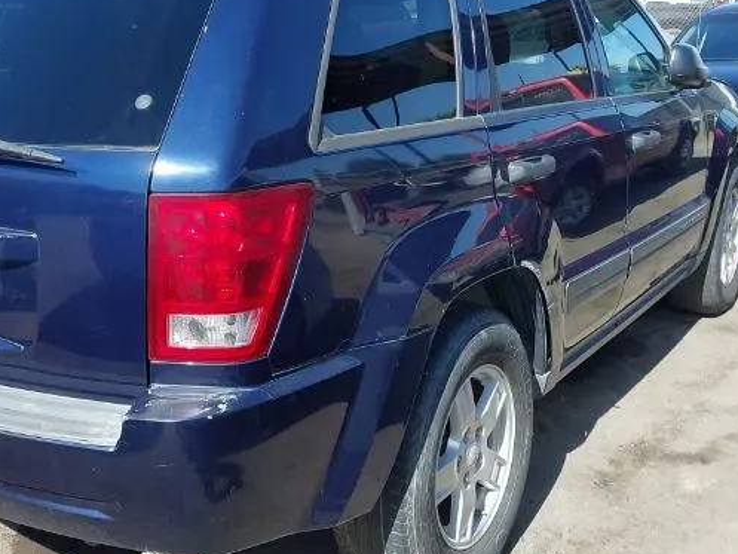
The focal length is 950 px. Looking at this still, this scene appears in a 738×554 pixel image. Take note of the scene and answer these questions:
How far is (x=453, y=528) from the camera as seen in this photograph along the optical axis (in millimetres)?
2926

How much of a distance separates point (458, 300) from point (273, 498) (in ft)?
2.91

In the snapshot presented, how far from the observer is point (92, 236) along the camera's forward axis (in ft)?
6.63

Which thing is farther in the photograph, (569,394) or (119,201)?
(569,394)

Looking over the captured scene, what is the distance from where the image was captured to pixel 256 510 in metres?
2.15

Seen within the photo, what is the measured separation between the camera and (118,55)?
2172 millimetres

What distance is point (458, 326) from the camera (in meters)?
2.74

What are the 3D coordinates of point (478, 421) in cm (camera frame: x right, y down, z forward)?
(33, 44, 298)

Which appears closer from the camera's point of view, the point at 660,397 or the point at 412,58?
the point at 412,58

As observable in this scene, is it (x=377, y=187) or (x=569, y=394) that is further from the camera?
(x=569, y=394)

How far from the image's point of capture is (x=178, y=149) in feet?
6.52

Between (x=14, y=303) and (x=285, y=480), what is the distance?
2.46 ft

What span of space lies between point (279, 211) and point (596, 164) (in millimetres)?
1775

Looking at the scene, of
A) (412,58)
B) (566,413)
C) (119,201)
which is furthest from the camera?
(566,413)

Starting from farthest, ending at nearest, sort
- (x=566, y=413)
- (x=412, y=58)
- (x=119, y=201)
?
(x=566, y=413), (x=412, y=58), (x=119, y=201)

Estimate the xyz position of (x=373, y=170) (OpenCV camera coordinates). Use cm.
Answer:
(1, -26, 231)

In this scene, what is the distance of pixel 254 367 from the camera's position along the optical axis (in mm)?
2062

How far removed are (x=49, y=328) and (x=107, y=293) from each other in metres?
0.19

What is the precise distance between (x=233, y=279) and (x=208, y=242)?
99 mm

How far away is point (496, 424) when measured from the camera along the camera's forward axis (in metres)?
3.11

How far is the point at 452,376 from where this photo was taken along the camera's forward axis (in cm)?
266

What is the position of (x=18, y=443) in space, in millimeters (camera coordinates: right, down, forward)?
(-797, 380, 2107)

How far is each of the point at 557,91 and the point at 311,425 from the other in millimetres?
1758
